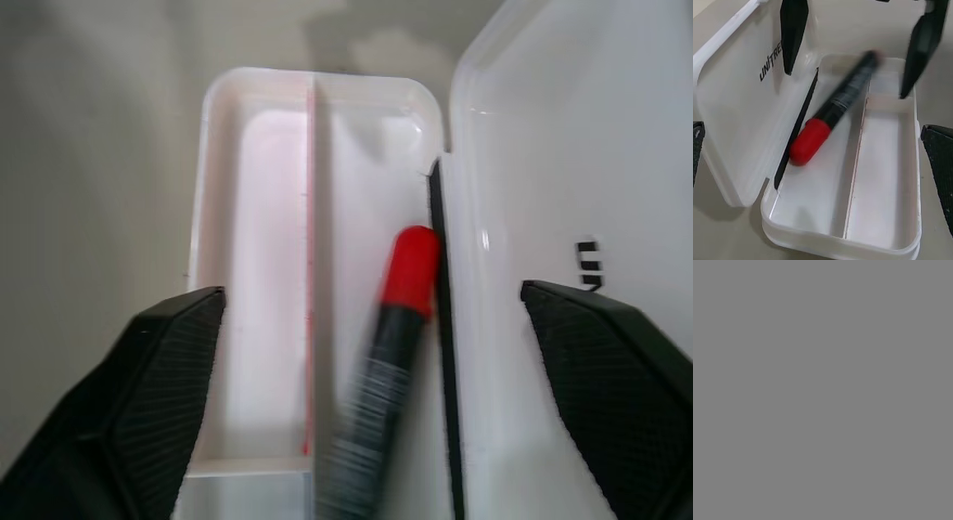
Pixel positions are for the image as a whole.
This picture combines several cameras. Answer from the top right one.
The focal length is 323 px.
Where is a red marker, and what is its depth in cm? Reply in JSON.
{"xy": [834, 108], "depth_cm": 22.0}
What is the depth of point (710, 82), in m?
0.128
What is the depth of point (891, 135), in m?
0.217
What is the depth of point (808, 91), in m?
0.250
